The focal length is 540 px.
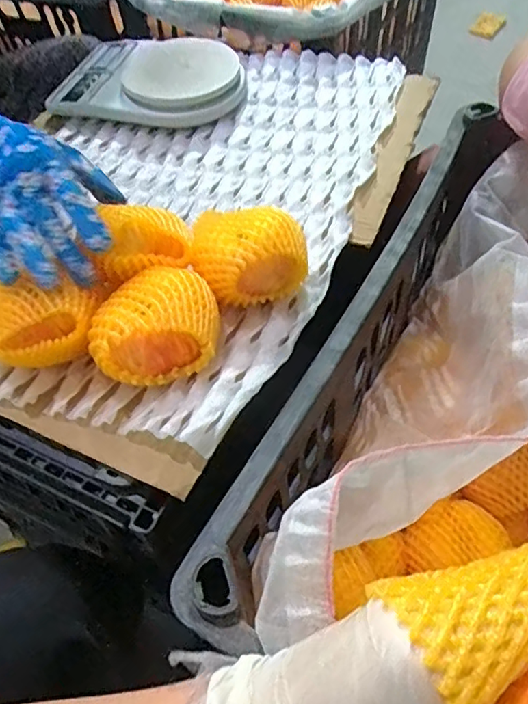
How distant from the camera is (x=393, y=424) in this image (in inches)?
15.98

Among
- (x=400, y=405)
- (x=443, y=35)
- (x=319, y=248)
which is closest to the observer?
(x=400, y=405)

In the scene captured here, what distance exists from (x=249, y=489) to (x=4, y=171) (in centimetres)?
29.4

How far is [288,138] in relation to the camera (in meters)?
0.60

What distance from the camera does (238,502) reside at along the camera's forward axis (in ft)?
0.98

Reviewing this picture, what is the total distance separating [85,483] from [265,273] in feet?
0.64

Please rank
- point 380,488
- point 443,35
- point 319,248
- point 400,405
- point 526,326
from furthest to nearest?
point 443,35 > point 319,248 > point 400,405 > point 526,326 > point 380,488

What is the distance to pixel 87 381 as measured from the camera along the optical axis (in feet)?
1.32

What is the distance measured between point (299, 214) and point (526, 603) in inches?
15.19

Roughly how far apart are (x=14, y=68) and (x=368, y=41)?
1.715 ft

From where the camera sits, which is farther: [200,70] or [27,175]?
[200,70]

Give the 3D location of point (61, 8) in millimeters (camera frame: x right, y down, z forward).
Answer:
(-335, -568, 897)

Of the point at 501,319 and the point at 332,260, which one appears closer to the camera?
the point at 501,319

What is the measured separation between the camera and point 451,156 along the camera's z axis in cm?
46.8

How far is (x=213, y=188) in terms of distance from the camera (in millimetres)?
546

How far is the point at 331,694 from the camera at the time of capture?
0.19 meters

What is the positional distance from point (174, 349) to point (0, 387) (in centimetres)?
14.1

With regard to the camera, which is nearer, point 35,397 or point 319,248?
point 35,397

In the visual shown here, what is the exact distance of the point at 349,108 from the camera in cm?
61.4

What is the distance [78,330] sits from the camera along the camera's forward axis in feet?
1.23

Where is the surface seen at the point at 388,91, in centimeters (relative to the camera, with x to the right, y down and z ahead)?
(14.3, -29.7, 62.0)

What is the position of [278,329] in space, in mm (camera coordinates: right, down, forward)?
(11, -17, 410)

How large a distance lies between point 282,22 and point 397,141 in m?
0.28
